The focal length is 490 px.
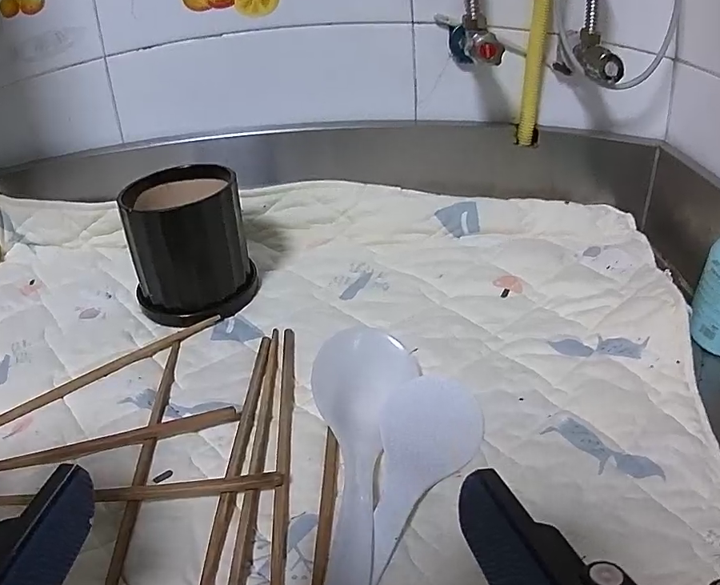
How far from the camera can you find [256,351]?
376mm

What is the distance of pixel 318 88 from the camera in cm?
49.1

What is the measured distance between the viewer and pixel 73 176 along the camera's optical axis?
1.624 ft

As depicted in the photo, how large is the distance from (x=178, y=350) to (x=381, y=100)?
1.091ft

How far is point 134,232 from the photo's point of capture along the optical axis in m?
0.36

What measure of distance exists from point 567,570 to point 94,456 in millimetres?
308

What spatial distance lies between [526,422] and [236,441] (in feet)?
0.64

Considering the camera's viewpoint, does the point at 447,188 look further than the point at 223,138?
Yes

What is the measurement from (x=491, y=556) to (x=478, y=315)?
1.083ft

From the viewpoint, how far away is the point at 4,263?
1.655ft

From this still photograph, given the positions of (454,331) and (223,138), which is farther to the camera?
(223,138)

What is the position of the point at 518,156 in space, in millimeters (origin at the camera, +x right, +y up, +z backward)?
(179, 151, -514)

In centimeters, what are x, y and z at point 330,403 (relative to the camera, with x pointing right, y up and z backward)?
(-1.8, -7.2, -31.2)

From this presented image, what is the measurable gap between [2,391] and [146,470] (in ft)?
0.57

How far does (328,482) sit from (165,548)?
0.338 ft

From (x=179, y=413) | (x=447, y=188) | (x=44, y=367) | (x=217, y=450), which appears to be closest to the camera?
(x=217, y=450)

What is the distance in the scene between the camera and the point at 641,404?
319mm

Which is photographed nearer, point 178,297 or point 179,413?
point 179,413

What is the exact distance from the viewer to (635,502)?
254mm

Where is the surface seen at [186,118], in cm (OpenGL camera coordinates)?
(-18.6, 19.8, -49.9)

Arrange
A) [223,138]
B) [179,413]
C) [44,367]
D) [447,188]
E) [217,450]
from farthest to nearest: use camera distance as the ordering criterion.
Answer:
[447,188] > [223,138] > [44,367] > [179,413] > [217,450]

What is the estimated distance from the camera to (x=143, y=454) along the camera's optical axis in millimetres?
285

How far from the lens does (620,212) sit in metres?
0.53
